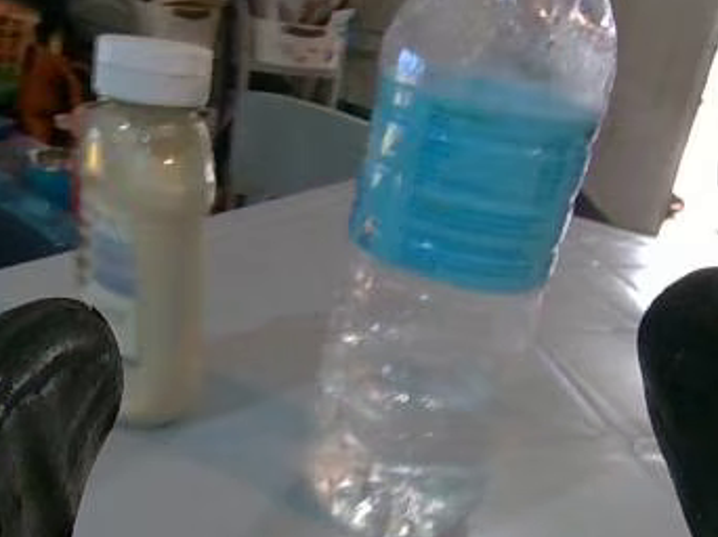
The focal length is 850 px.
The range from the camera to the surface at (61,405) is eight centimetres.
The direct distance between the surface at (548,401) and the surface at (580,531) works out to ten centimetres.
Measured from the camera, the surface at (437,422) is twenty-five centimetres away.
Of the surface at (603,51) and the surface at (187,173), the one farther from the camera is the surface at (187,173).
